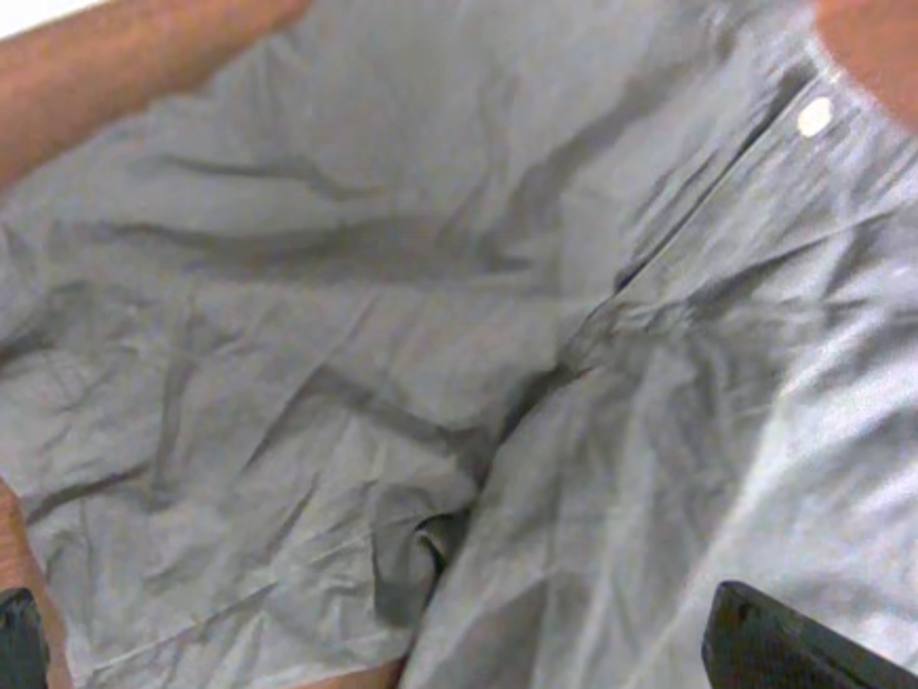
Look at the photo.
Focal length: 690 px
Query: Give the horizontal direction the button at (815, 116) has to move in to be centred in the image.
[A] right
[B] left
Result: B
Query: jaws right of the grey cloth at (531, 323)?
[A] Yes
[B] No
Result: B
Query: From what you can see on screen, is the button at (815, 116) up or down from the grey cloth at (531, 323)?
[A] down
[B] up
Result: B
